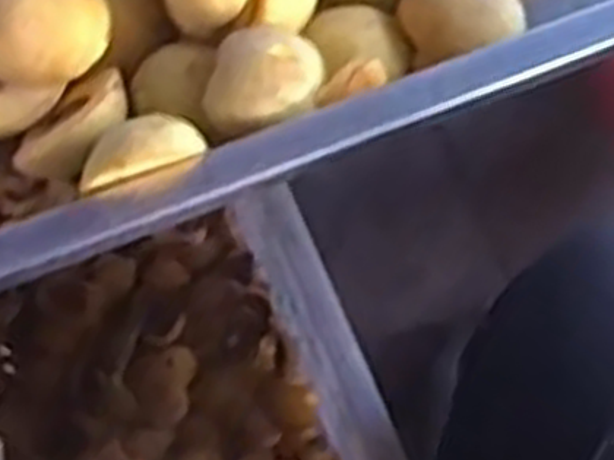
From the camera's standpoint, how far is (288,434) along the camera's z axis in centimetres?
81.3

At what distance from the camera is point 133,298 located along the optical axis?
86.3 cm

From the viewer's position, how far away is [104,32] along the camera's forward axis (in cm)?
56.7

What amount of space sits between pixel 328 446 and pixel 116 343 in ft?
0.559

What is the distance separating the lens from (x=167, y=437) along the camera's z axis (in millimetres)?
819

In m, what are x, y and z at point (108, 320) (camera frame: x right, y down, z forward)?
(-0.144, 0.065, 0.852)

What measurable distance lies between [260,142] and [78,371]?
0.368 m

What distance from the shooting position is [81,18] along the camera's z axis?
22.01 inches

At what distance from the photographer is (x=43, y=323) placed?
84.7cm

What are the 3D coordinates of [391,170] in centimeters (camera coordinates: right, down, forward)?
(7.8, -5.7, 106.9)

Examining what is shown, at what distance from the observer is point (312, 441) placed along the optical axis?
81.1 cm

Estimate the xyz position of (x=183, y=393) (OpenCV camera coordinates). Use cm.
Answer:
(-8.7, 11.4, 82.8)

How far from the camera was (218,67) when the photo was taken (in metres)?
0.546

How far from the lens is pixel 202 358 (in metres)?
0.838
